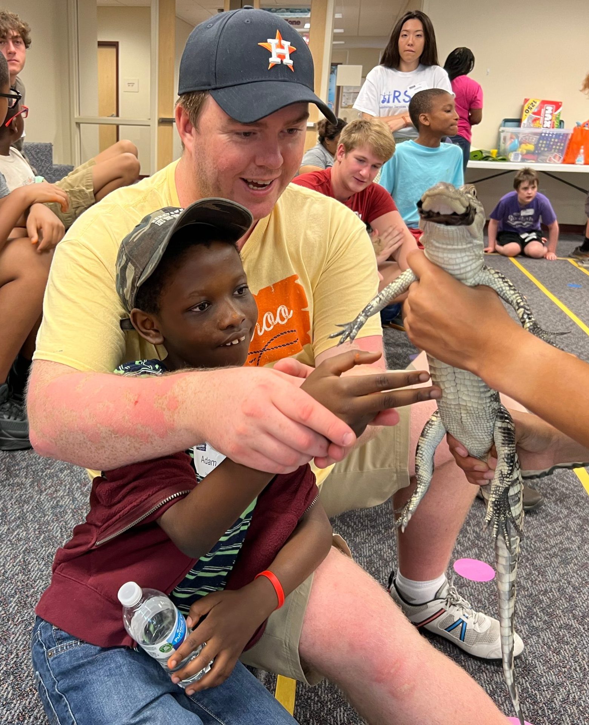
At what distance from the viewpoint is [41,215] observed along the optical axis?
7.91 ft

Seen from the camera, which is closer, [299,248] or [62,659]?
[62,659]

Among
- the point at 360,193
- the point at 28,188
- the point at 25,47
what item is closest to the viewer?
the point at 28,188

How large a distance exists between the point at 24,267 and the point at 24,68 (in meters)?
6.90

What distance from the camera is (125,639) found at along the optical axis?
0.97 meters

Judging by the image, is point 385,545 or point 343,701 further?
point 385,545

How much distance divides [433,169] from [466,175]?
529cm

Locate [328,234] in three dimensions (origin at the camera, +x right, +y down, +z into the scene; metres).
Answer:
(0.09, -0.32, 1.48)

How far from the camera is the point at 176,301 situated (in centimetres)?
102

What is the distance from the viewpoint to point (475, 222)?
0.79m

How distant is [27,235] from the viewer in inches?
98.6

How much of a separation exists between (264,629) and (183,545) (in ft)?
1.00

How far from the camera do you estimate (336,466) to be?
4.85 feet

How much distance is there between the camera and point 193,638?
36.7 inches

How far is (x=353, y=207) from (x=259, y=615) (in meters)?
2.42

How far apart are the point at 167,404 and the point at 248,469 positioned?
0.15 metres

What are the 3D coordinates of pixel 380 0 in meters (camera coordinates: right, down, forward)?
(1.45, -6.08, 10.05)

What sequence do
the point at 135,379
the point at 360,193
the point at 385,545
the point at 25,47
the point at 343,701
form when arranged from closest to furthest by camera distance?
1. the point at 135,379
2. the point at 343,701
3. the point at 385,545
4. the point at 360,193
5. the point at 25,47

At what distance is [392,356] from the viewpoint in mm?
3479

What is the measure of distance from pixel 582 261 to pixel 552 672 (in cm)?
612

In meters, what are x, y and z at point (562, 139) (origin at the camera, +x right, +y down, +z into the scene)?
(3.57, -2.98, 7.97)

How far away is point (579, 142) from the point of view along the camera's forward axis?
7906 mm

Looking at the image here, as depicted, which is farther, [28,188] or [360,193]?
[360,193]
